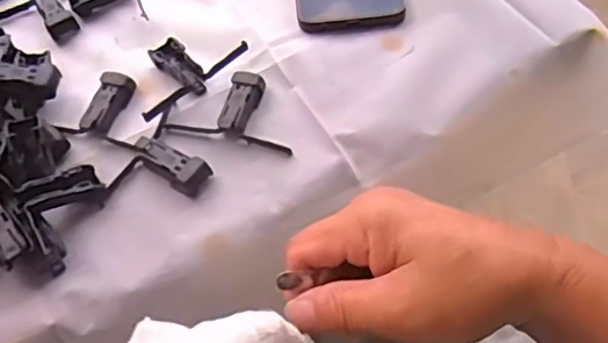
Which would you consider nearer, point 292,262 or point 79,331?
point 292,262

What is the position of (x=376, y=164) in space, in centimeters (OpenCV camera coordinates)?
(4.5, -0.5, 40.8)

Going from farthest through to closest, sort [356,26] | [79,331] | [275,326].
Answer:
[356,26], [79,331], [275,326]

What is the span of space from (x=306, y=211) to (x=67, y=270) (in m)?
0.138

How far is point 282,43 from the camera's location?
1.511 ft

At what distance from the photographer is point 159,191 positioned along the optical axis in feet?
1.350

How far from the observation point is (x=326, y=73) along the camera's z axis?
1.458 feet

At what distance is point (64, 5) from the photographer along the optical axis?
0.490m

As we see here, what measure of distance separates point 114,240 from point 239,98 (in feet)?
0.371

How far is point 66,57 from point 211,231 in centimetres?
18.0

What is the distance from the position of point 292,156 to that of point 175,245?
0.087 meters

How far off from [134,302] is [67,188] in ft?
0.255

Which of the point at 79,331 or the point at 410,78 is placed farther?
the point at 410,78

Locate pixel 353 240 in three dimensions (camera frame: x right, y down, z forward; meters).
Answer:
(0.021, 0.029, 0.288)

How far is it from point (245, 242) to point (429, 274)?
14.8 cm

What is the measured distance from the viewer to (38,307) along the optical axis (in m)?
0.380

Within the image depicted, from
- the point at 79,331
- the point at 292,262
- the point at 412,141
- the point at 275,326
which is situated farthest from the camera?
the point at 412,141

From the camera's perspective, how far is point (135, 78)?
0.458 meters

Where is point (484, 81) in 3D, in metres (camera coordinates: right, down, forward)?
(0.119, -0.059, 0.428)

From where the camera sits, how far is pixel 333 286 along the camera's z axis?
29.1 cm

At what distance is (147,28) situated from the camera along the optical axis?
18.92 inches

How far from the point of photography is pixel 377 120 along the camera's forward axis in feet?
1.387

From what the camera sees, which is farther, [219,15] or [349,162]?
[219,15]
